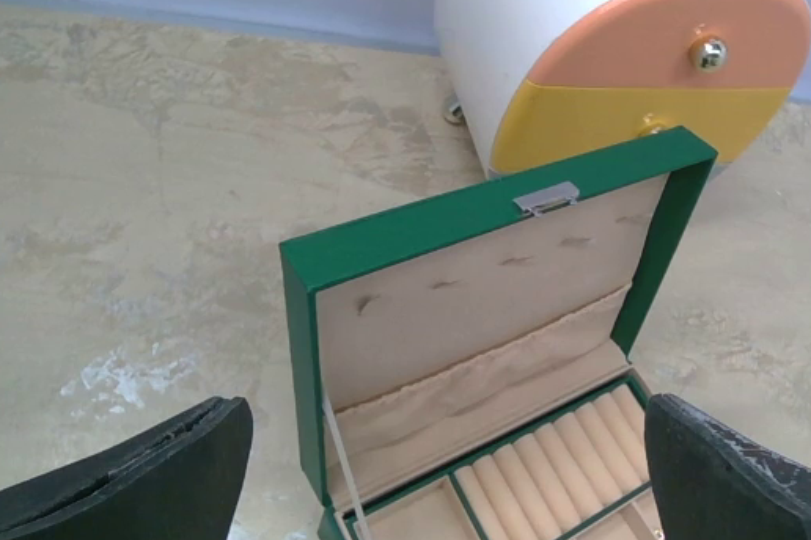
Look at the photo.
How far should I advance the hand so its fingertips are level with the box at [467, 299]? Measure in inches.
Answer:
5.8 in from the fingertips.
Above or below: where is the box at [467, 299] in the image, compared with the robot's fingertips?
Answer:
In the image, the box at [467, 299] is above the robot's fingertips.
